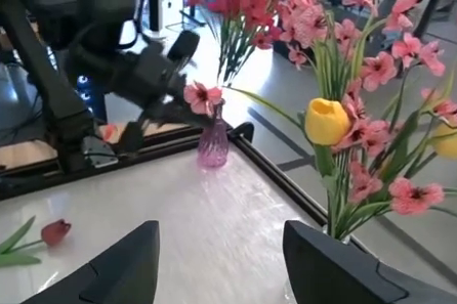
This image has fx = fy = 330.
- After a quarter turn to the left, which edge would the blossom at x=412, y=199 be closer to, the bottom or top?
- Top
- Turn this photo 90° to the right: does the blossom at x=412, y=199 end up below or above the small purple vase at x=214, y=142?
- Below
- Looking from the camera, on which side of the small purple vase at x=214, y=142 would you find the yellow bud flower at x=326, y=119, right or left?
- Right
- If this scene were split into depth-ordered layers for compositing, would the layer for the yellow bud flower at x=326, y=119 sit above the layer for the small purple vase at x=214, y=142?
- Yes
